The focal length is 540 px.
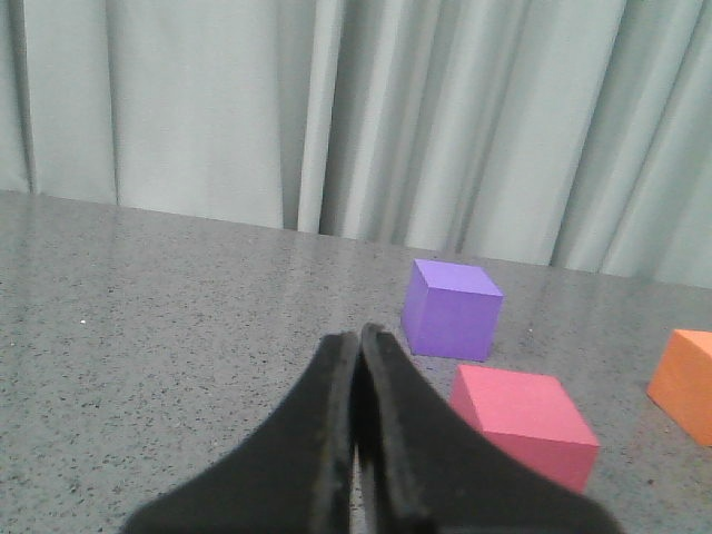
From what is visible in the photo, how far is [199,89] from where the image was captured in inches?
24.31

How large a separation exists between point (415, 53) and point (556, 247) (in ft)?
1.054

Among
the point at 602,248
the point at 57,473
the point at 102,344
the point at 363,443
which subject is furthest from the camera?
the point at 602,248

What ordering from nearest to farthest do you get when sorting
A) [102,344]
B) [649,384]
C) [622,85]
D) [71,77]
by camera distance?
[102,344] → [649,384] → [71,77] → [622,85]

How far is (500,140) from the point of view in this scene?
69.0cm

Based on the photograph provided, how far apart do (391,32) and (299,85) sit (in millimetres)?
119

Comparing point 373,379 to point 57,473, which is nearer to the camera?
point 373,379

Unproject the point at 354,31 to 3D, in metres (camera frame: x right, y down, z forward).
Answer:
(-0.003, -0.239, 0.623)

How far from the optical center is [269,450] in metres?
0.072

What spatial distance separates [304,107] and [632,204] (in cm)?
43.2

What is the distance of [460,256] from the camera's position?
69.9 cm

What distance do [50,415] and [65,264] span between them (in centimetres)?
21.5

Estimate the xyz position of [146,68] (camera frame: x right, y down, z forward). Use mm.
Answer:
(-233, -193, 609)

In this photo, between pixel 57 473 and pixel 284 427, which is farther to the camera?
pixel 57 473

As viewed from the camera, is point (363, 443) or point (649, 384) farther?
point (649, 384)

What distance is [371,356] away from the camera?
10.5 centimetres

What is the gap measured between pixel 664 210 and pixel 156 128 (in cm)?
64.3

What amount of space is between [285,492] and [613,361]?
49.2 cm

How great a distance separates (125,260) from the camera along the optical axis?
20.20 inches

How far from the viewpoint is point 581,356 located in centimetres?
48.3

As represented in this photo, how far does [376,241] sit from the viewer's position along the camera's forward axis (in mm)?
712

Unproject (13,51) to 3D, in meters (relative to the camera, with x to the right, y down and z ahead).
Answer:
(-0.369, -0.205, 0.592)

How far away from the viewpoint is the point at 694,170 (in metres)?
0.709
